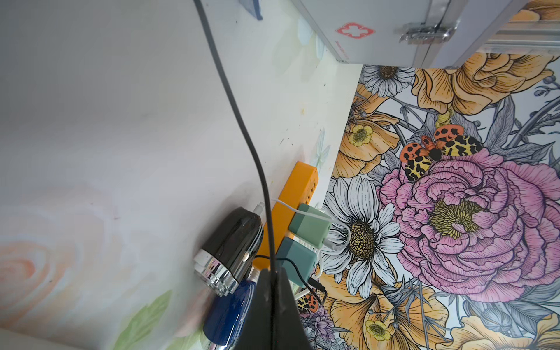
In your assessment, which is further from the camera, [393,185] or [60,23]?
[393,185]

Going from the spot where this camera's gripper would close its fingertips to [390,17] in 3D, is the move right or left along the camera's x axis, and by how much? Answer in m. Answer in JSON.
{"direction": "right", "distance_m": 0.100}

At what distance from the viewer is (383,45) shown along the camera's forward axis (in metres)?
0.224

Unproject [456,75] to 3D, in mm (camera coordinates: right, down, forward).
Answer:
(420, -201, 450)

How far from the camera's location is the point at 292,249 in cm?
25.1

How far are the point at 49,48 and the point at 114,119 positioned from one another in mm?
30

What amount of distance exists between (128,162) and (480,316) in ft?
2.477

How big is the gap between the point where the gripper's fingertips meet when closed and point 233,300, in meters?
0.149

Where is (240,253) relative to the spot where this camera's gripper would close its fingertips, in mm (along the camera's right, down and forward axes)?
(-30, 19, 80)

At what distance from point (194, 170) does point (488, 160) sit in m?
0.614

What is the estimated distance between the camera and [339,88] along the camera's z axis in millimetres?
384

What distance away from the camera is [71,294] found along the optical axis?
0.101m

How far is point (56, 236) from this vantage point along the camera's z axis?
9.0cm

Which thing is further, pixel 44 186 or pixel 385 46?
pixel 385 46

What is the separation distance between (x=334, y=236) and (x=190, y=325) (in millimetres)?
514

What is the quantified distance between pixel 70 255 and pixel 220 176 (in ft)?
0.318

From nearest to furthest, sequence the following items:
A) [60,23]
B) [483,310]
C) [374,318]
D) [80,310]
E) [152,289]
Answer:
[60,23], [80,310], [152,289], [483,310], [374,318]

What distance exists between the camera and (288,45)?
200mm

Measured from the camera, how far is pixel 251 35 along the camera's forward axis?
0.154 m

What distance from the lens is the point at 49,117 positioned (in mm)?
77

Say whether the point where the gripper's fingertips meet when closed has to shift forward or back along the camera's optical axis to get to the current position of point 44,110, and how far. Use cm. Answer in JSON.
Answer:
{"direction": "back", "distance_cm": 2.0}

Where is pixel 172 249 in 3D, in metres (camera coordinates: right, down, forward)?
(-0.077, 0.057, 0.150)

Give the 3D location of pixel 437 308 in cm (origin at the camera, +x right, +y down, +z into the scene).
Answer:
(42.7, 33.9, 51.0)

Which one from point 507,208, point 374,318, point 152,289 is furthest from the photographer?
point 374,318

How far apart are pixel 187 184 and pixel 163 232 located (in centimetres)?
3.5

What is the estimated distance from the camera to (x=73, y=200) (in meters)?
0.091

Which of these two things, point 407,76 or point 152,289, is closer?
point 152,289
